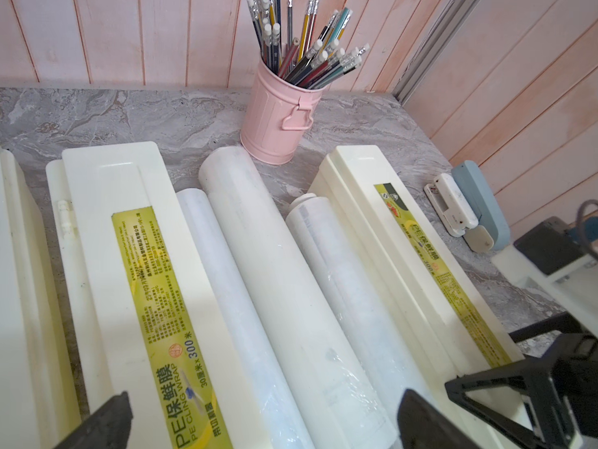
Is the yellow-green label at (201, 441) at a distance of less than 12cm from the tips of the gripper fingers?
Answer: Yes.
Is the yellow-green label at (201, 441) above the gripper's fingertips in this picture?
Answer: No.
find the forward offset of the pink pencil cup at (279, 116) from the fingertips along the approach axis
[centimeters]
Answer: 32
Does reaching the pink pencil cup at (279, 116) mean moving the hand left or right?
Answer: right
